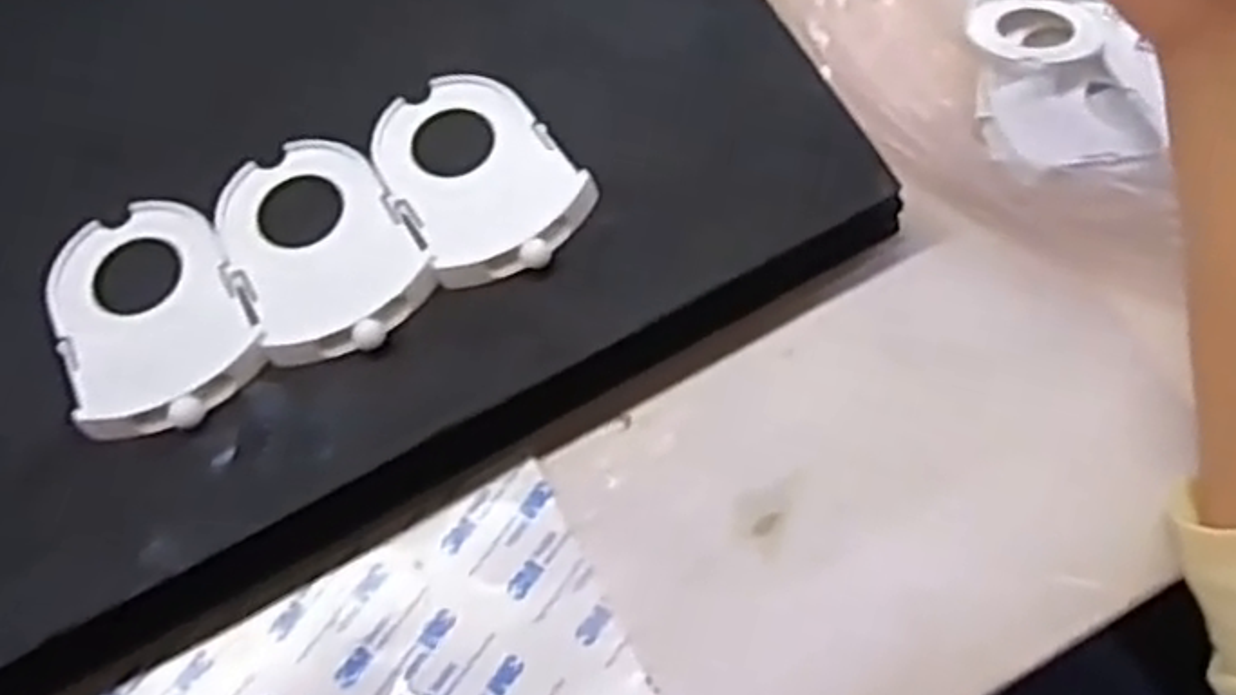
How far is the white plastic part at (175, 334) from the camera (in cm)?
36.9
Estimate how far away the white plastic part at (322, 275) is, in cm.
37.9
